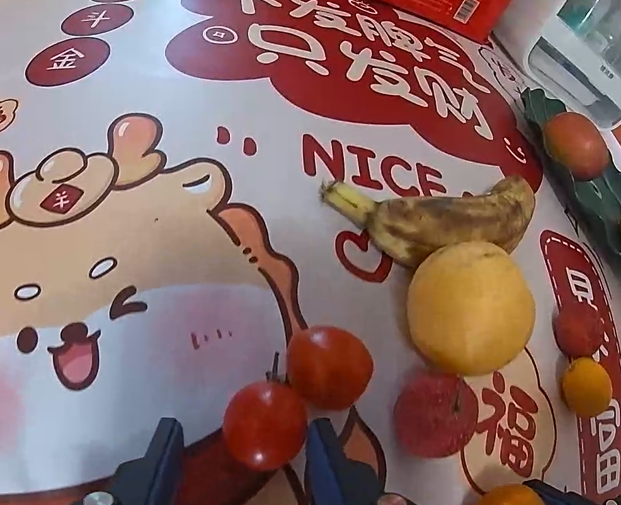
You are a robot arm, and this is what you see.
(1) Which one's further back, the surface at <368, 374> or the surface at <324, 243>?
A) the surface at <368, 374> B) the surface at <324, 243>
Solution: B) the surface at <324, 243>
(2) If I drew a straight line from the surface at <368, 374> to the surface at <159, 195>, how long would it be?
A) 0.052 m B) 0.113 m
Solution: B) 0.113 m
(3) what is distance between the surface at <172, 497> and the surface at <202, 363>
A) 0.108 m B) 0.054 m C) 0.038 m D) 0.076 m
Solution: B) 0.054 m
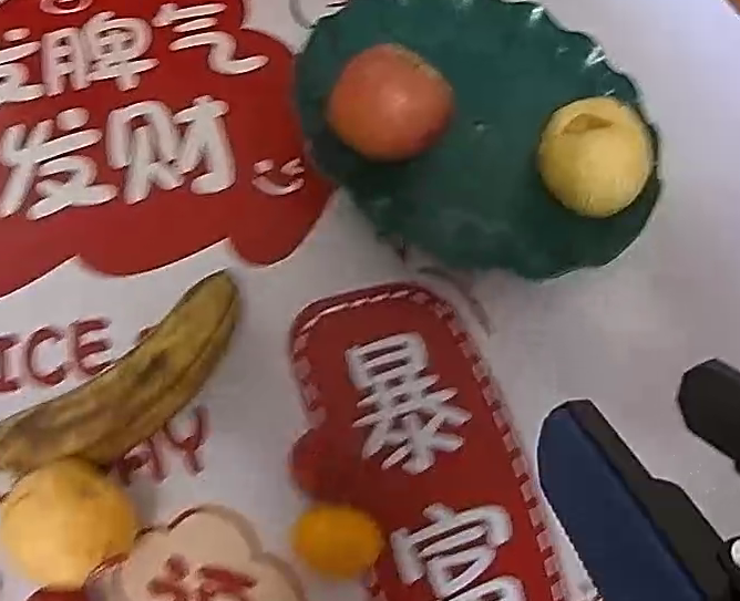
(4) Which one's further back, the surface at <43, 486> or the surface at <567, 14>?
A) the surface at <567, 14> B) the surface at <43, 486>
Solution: A) the surface at <567, 14>
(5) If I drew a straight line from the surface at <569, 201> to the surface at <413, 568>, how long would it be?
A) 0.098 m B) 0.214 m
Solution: B) 0.214 m
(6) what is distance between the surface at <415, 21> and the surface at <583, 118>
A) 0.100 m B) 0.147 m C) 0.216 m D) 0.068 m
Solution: B) 0.147 m
